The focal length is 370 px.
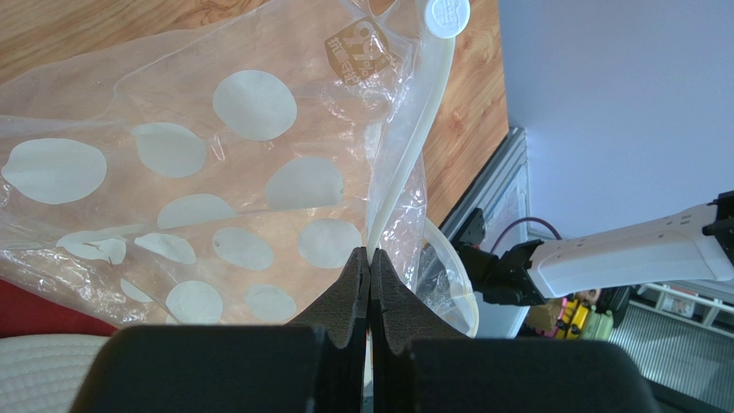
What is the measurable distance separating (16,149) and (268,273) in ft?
0.56

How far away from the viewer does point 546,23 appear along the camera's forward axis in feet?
1.85

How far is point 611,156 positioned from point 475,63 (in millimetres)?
337

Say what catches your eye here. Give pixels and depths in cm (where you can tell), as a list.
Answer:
- zip-top bag (215, 163): 26.7 cm
- zipper (403, 151)

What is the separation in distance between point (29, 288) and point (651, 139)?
0.78 meters

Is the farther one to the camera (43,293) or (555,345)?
(43,293)

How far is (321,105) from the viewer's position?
30.7cm

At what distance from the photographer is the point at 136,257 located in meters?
0.24

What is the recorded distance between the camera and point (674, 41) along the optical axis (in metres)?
0.50

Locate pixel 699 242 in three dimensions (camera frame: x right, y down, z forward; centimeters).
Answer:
(29.4, 2.9, 33.1)

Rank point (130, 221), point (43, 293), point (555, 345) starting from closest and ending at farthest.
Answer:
1. point (555, 345)
2. point (43, 293)
3. point (130, 221)

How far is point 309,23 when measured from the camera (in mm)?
296

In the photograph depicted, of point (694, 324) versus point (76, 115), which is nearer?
point (76, 115)

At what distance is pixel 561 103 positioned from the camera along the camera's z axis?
644mm

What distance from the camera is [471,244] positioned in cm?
61.3

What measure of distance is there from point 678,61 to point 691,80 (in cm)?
3.6

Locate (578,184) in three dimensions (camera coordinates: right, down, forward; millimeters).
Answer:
(414, -52, 744)

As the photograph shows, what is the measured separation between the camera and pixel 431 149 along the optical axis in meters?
0.48
